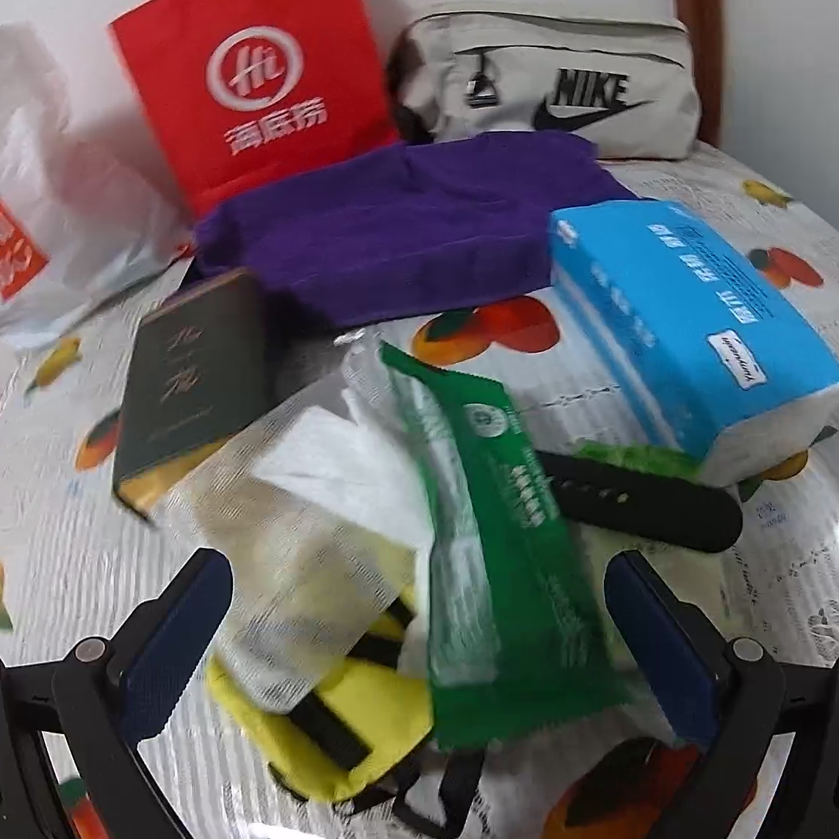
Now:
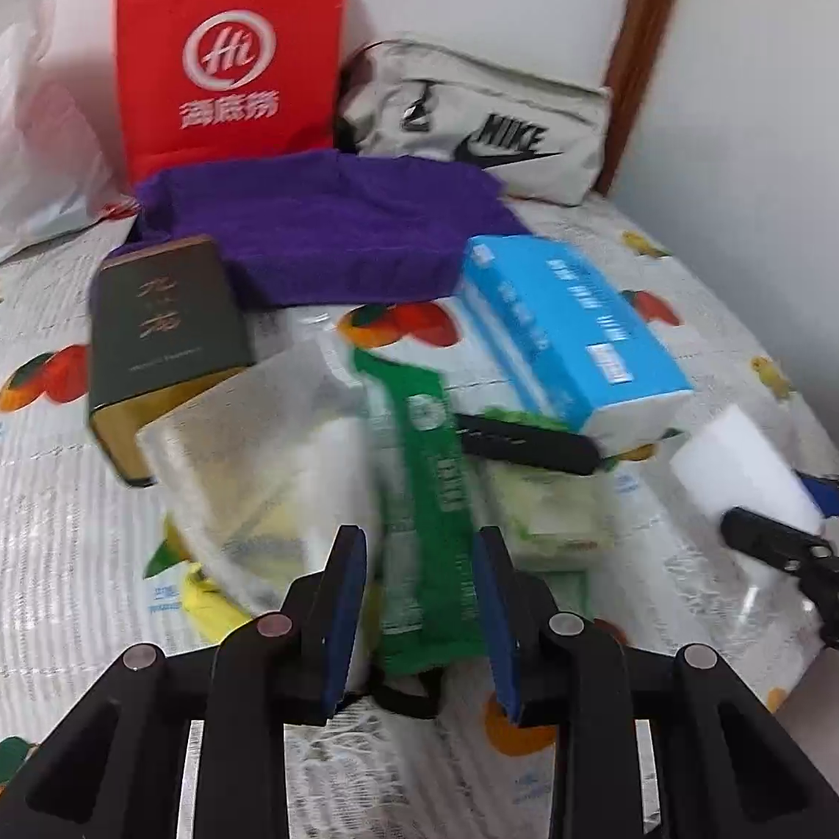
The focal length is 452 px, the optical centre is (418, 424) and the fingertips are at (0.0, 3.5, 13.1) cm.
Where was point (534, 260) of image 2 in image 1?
[631, 229]
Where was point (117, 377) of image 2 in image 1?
[137, 448]
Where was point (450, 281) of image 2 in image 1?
[543, 269]
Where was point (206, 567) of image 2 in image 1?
[218, 653]
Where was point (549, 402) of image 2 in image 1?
[665, 419]
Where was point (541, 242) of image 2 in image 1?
[639, 205]
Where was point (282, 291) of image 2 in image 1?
[344, 312]
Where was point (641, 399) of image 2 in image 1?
[779, 407]
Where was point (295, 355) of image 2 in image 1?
[311, 398]
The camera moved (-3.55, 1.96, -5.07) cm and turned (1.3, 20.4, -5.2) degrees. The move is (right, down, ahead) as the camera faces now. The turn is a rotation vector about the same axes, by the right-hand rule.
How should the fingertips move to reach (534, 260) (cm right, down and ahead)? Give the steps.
In image 1: (631, 229)
Lens distortion: too large to triangulate
Depth by eye ≈ 27.4 cm
Right of the camera ≈ 7.6 cm
Down from the camera ≈ -10.7 cm
From the fingertips = (right, down, depth) - fingertips = (7.6, -10.7, 27.4) - (0.0, 3.5, 13.1) = (7.6, -14.2, 14.3) cm
Would the fingertips close on that exact spot? no
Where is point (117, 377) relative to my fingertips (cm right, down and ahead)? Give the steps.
In image 1: (137, 448)
Lens distortion: large, but it has little effect on this depth
Without the rotation = (137, 448) rotated by (-1.3, -20.4, 5.2) degrees = (-169, 425)
Disparity in x = -169 - 117 = -286 px
Pixels from centre = -169 - 418 = -587 px
Depth = (focal length * move right - pixels from centre * move ahead) / disparity = (452 * (-3.55) - (-587) * (-5.07)) / (-286) = (-1604.6 - 2976.09) / (-286) = -4580.69 / (-286) = 16.0 cm
Right of the camera ≈ -12.8 cm
Down from the camera ≈ -2.0 cm
From the fingertips = (right, down, depth) - fingertips = (-12.8, -2.0, 16.0) - (0.0, 3.5, 13.1) = (-12.8, -5.5, 2.9) cm
Would the fingertips close on that exact spot? no
